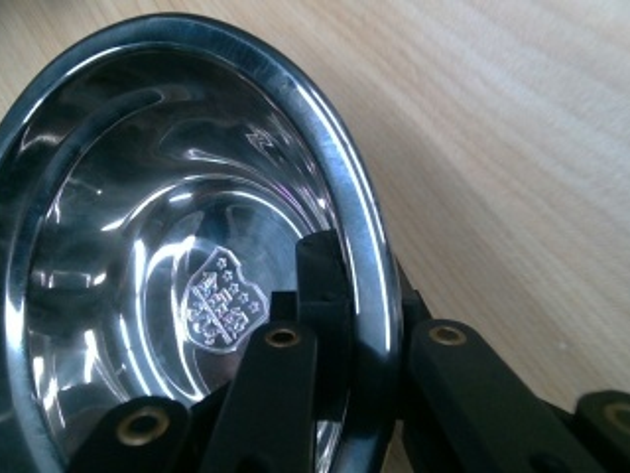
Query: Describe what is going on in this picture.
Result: A black gripper is holding the rim of a shiny metal bowl, with one finger inside it and one outside. The bowl is tilted so its inside faces the camera, and behind it is a light surface with a wood grain.
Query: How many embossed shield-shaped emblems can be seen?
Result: There is one embossed shield-shaped emblem.
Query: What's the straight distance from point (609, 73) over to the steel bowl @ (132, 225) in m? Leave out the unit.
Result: 0.164
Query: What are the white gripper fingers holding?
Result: The gripper fingers are black, not white, and they are holding the rim of a shiny metal bowl.
